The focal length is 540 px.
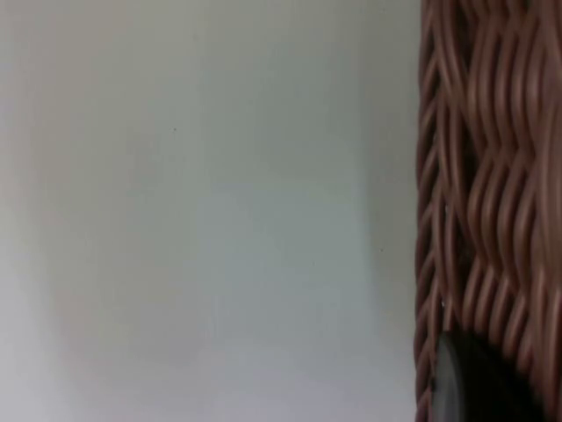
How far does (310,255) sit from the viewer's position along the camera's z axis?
286 millimetres

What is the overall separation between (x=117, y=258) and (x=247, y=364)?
0.089 metres

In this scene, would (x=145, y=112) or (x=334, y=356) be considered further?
(x=334, y=356)

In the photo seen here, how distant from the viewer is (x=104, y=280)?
24.7 cm

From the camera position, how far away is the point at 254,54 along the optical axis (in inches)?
10.05

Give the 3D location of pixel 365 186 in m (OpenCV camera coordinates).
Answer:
(0.044, -0.018, 0.293)

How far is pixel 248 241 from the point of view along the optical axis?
27.1cm

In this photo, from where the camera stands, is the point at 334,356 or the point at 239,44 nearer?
the point at 239,44

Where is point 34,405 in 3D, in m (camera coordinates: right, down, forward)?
(-0.113, 0.084, 0.246)

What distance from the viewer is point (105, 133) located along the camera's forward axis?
0.780 ft

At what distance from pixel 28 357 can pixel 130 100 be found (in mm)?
123

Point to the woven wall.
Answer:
(486, 176)

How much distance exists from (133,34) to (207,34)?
0.107 feet

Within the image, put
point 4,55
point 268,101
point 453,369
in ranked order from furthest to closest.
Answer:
point 268,101 > point 4,55 > point 453,369

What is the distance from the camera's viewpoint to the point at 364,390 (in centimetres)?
31.6

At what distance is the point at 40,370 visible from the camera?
9.62 inches

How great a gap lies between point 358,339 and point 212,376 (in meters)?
0.086

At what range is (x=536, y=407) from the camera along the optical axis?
109 millimetres
